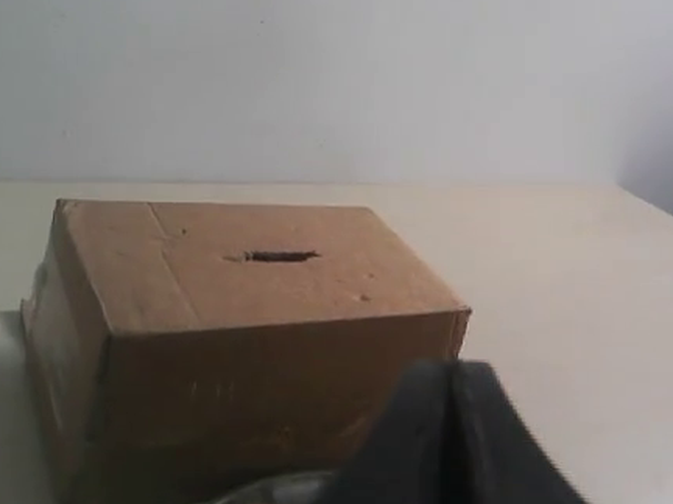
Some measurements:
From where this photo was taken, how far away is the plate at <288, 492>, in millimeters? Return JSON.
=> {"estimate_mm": 389}
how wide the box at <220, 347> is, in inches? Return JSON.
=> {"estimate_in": 6.1}
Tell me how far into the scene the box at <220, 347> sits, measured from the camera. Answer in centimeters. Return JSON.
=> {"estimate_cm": 34.5}
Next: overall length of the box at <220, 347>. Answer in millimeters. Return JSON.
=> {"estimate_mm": 225}
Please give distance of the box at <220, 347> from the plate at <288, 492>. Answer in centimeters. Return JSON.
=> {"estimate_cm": 9.4}
